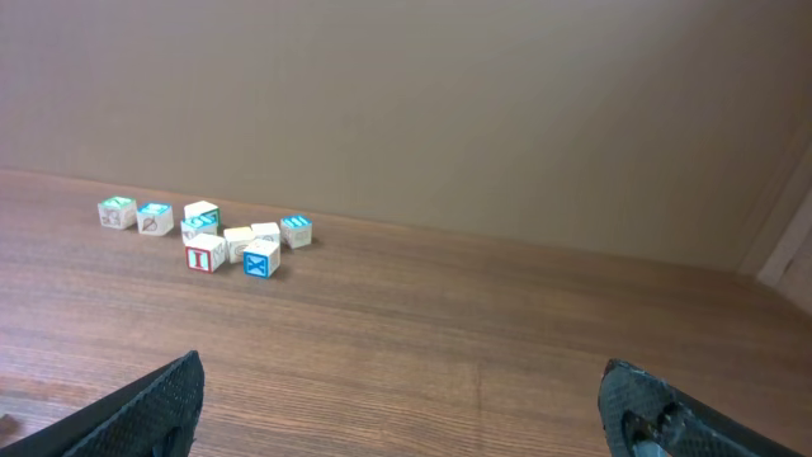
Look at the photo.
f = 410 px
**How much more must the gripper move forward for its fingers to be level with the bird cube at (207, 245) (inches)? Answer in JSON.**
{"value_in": 13}

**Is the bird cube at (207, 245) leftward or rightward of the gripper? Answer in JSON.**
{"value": "left"}

